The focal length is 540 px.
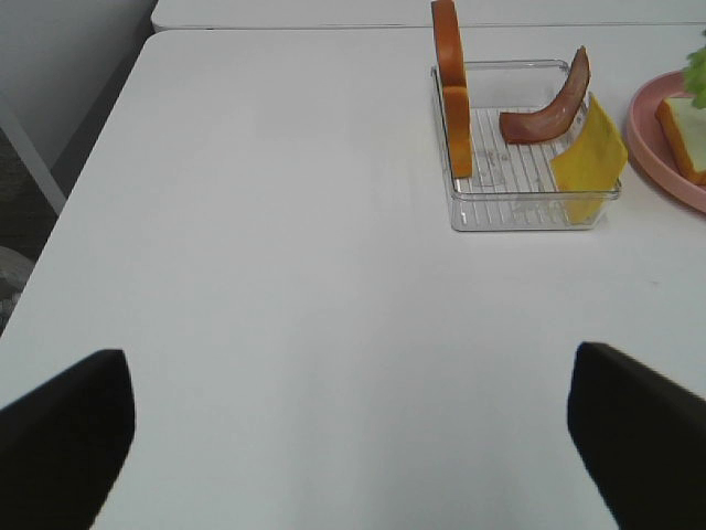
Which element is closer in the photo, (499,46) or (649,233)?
(649,233)

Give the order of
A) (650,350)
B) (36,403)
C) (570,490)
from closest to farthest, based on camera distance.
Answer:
1. (36,403)
2. (570,490)
3. (650,350)

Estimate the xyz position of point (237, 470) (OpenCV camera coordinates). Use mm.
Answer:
(-71, 144, 343)

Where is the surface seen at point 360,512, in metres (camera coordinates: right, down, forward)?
(0.005, 0.161, 0.324)

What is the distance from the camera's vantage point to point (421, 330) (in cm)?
40.6

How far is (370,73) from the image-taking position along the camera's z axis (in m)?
0.63

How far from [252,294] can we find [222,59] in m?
0.35

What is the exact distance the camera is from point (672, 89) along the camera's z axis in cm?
56.4

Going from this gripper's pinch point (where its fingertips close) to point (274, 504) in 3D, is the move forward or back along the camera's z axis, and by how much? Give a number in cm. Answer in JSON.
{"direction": "forward", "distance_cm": 20.9}

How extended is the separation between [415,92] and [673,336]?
1.150ft

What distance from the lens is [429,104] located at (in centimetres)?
58.9

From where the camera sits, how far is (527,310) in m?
0.42

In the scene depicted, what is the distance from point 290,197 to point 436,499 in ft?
0.93

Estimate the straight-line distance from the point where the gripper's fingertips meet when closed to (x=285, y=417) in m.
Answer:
0.26

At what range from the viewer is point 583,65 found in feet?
1.59

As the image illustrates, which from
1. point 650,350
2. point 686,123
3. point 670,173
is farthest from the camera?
point 686,123

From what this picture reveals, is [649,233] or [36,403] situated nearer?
[36,403]

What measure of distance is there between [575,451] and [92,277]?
14.93 inches

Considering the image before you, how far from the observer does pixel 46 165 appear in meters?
0.61

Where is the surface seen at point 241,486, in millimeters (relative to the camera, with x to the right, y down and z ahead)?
(-67, 151, 337)

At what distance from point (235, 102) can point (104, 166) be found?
15.3 centimetres

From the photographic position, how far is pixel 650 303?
419mm

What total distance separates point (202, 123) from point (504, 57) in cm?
35.7

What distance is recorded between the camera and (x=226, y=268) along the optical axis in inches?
17.66

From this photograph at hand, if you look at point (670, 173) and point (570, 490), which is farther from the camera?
point (670, 173)

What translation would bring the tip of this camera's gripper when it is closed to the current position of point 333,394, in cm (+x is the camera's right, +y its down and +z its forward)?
(-1.2, 7.4, 25.3)

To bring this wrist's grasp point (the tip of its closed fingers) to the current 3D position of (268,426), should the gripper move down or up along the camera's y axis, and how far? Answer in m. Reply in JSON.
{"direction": "down", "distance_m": 0.091}
